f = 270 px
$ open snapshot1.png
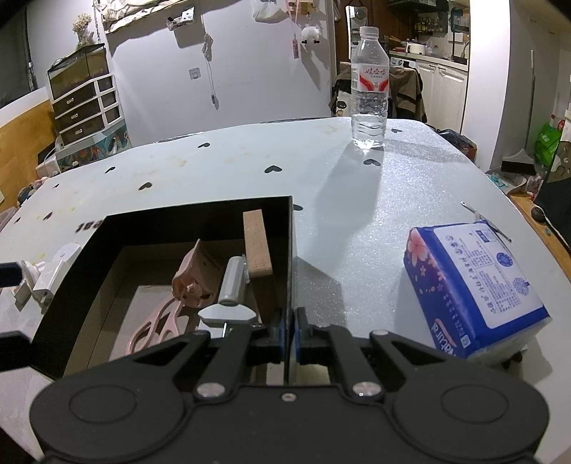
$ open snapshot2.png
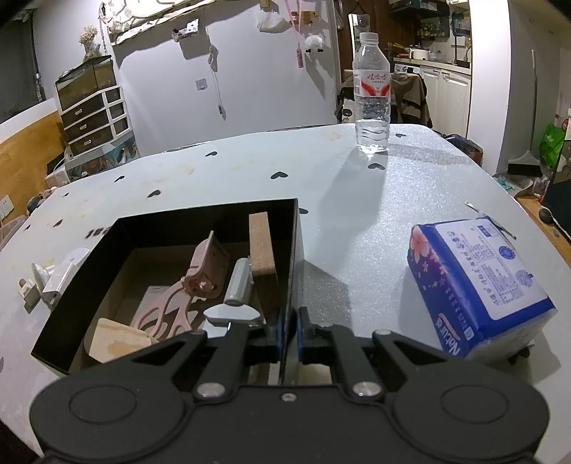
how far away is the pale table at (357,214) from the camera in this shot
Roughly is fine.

31cm.

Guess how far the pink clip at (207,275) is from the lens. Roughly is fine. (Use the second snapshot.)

21cm.

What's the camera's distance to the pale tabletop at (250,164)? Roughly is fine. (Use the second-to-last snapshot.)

42cm.

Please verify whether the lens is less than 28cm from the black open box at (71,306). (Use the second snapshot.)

Yes.

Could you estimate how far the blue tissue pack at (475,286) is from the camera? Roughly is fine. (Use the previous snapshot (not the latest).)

15cm.

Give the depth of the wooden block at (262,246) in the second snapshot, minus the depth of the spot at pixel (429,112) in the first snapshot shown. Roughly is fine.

-173cm.

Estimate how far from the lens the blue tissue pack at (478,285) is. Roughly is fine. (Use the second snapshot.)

14cm.

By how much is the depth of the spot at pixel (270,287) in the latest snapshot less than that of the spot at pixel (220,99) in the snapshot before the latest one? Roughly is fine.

97cm.

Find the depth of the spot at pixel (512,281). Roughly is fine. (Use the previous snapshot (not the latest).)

14cm.

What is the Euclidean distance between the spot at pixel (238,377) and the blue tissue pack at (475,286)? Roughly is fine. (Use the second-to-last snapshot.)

16cm.

